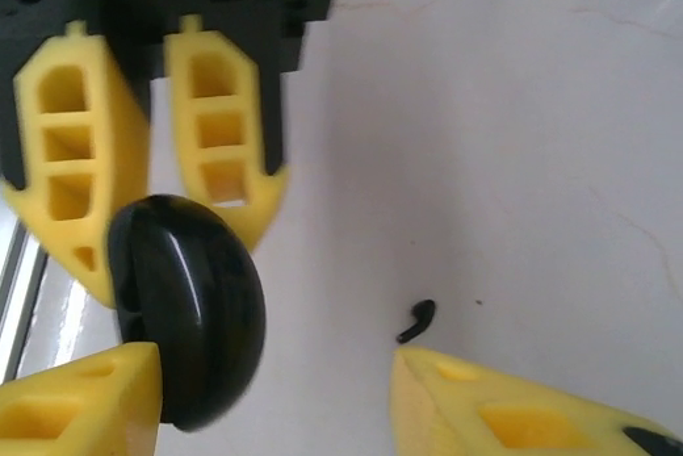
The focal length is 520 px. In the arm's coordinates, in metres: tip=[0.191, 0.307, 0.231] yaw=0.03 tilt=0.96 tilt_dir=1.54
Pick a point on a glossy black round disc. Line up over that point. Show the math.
Glossy black round disc: at (187, 310)
Going straight down, the gripper lands at: (245, 430)
Gap right in the picture ≈ -0.017 m
Gap up in the picture ≈ 0.009 m
Picture right, in the arm's axes = (cos(yaw), sin(yaw)) = (cos(0.03), sin(0.03)) = (1.000, 0.030)
Picture up, in the arm's axes = (-sin(yaw), cos(yaw)) = (-0.030, 1.000)
Move = gap right · picture right + gap up · picture up = -0.017 · (1.000, 0.030) + 0.009 · (-0.030, 1.000) = (-0.017, 0.008) m
Target = tip + move = (0.191, 0.307) + (-0.017, 0.008) = (0.174, 0.315) m
Length of the move = √((-0.017)² + 0.008²) = 0.019 m
Already lined up (within 0.02 m)? 0.019 < 0.02, so yes
